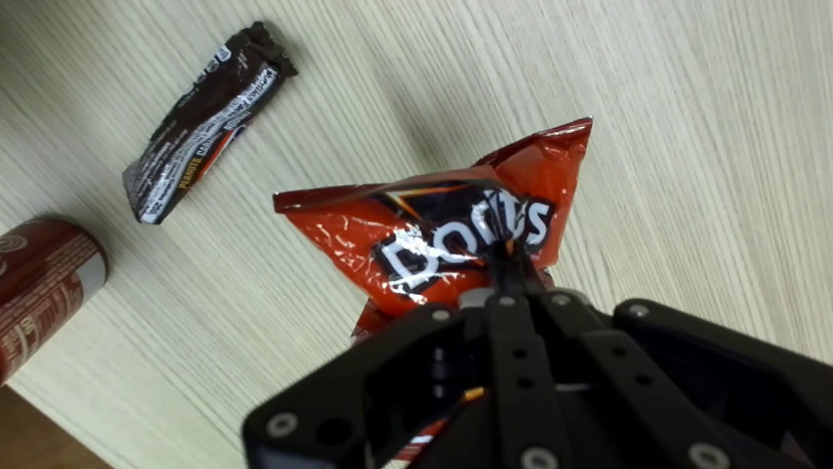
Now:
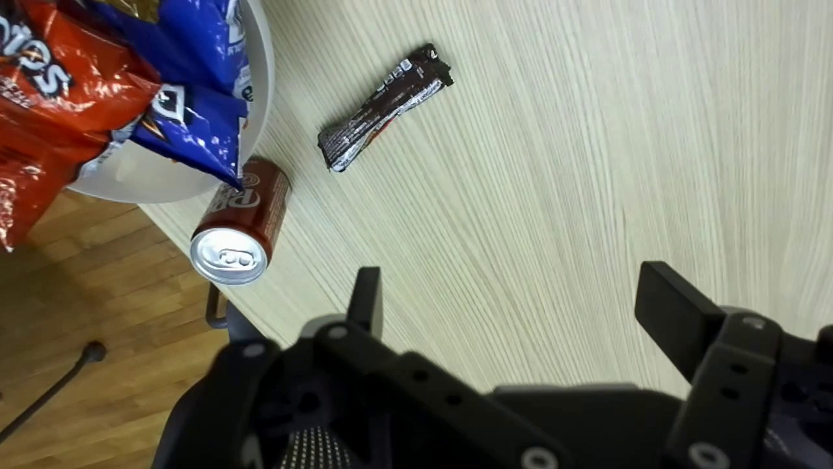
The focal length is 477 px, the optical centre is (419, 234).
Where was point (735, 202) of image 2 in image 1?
[766, 227]
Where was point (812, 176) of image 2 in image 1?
out of view
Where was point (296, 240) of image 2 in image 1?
[136, 333]
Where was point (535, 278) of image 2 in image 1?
hidden
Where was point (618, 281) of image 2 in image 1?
hidden
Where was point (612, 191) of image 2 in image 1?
[580, 224]
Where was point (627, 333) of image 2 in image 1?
hidden
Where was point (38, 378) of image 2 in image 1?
out of view
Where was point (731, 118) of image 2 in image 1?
[736, 99]
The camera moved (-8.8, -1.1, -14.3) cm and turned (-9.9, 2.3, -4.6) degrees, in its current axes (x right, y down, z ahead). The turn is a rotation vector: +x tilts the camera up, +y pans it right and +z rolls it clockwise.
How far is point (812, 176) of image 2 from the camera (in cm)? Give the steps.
In image 1: out of view, so can't triangulate
Depth ≈ 44.5 cm
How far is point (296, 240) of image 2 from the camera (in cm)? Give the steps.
In image 1: (136, 333)
Lens distortion: small
Corrected for the turn = (136, 333) rotated by (9.9, -2.3, 4.6) degrees = (111, 227)
Shift in x = 111 - 296 = -185 px
Pixels from centre = 111 - 419 = -308 px
Depth = (focal length · move right - pixels from centre · move ahead) / shift = (477 · (-8.8) - (-308) · (-14.3)) / (-185) = (-4197.6 - 4404.4) / (-185) = -8602 / (-185) = 46.5 cm
